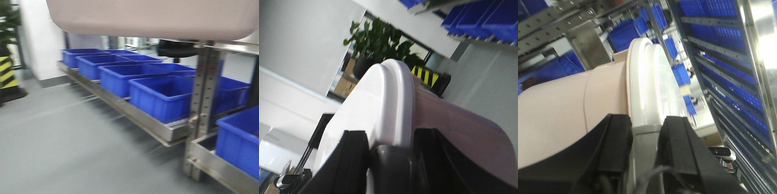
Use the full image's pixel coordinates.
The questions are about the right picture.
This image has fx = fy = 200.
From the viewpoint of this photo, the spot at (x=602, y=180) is 0.07 m away.
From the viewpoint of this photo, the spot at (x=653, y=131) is 0.11 m away.
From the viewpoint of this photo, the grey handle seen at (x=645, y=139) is 0.11 m away.
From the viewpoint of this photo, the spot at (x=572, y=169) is 0.06 m away.
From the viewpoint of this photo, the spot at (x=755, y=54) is 0.68 m away.
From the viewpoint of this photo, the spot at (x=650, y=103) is 0.12 m away.
